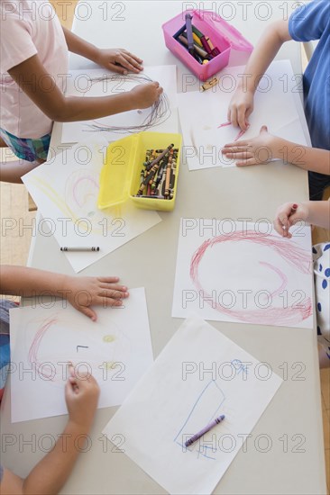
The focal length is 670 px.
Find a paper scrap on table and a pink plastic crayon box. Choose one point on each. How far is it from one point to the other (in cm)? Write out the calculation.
Paper scrap on table: pixel (77, 346), depth ≈ 124.7 cm
Pink plastic crayon box: pixel (215, 35), depth ≈ 149.9 cm
Difference across the image ≈ 71.1 cm
Depth difference = 149.9 − 124.7 = 25.2 cm
Straight-line distance = √(difference across the image² + depth difference²) = √(71.1² + 25.2²) = 75.4 cm
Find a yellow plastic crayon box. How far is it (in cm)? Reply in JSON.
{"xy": [131, 170], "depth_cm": 135.6}
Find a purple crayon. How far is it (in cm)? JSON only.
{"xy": [205, 430], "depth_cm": 117.2}
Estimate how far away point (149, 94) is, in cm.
143.2
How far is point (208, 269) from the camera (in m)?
1.28
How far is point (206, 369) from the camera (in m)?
1.21
